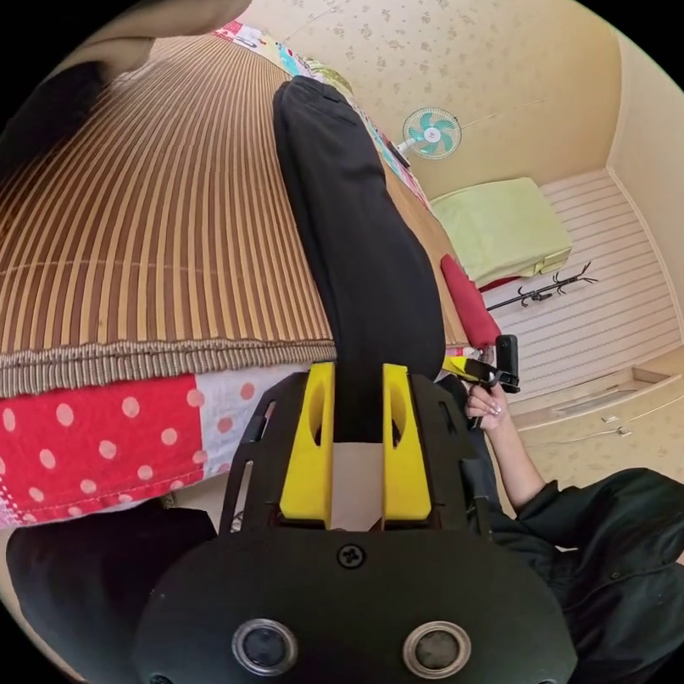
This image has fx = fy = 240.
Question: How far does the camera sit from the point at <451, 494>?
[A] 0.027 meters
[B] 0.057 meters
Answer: B

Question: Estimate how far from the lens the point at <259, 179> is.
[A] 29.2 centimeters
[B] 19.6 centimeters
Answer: B

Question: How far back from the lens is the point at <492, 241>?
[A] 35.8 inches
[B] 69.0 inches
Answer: B

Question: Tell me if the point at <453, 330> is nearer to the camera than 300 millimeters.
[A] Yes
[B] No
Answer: B

